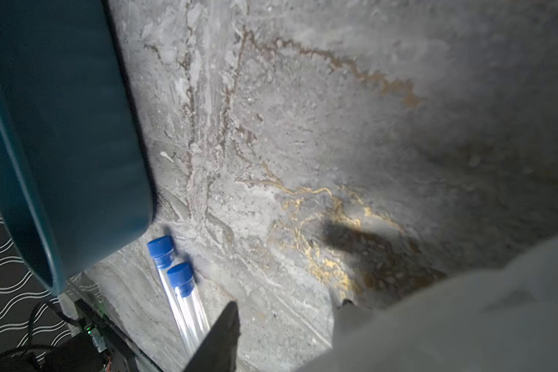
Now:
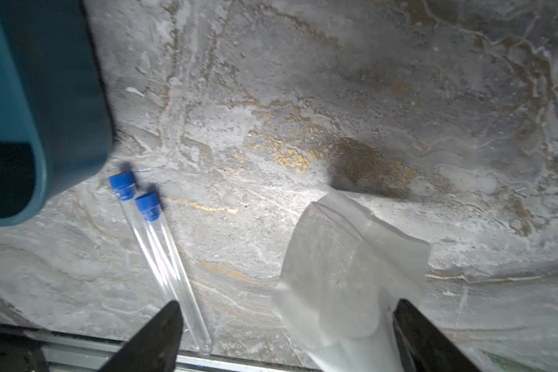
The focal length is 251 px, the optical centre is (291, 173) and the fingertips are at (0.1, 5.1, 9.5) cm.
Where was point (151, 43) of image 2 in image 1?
[173, 104]
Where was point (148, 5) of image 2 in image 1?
[166, 62]
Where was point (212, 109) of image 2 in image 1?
[231, 185]
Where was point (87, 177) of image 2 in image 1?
[137, 237]
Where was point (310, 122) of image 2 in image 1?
[362, 227]
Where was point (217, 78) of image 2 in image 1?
[233, 147]
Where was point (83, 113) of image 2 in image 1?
[114, 185]
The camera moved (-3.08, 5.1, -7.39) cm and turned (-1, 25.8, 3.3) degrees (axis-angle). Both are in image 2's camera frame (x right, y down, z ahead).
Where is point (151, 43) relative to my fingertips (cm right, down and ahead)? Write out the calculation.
Match in image 1: (173, 104)
Lens distortion: small
With the camera's turn undone = (173, 104) rotated by (1, -25.8, -3.3) degrees = (-27, 82)
Shift in x = -27 − 151 = -178 px
Pixels from centre = -27 − 291 = -318 px
Depth = (focal length × move right − pixels from centre × move ahead) ÷ shift = (251 × (-3.08) − (-318) × (-7.39)) ÷ (-178) = (-773.08 − 2350.02) ÷ (-178) = -3123.1 ÷ (-178) = 17.5 cm
Right of the camera ≈ -9.8 cm
Down from the camera ≈ -8.5 cm
From the fingertips = (right, down, depth) − fingertips = (-9.8, -8.5, 17.5) − (0.1, 5.1, 9.5) = (-9.9, -13.6, 8.0) cm
Between the fingers? no
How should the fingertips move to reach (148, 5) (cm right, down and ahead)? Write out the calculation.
Match in image 1: (166, 62)
Lens distortion: small
With the camera's turn undone = (166, 62) rotated by (1, -25.8, -3.3) degrees = (-48, 17)
Shift in x = -48 − 148 = -196 px
Pixels from centre = -48 − 291 = -339 px
Depth = (focal length × move right − pixels from centre × move ahead) ÷ shift = (251 × (-3.08) − (-339) × (-7.39)) ÷ (-196) = (-773.08 − 2505.21) ÷ (-196) = -3278.29 ÷ (-196) = 16.7 cm
Right of the camera ≈ -9.5 cm
Down from the camera ≈ -10.5 cm
From the fingertips = (right, down, depth) − fingertips = (-9.5, -10.5, 16.7) − (0.1, 5.1, 9.5) = (-9.6, -15.6, 7.2) cm
Between the fingers? no
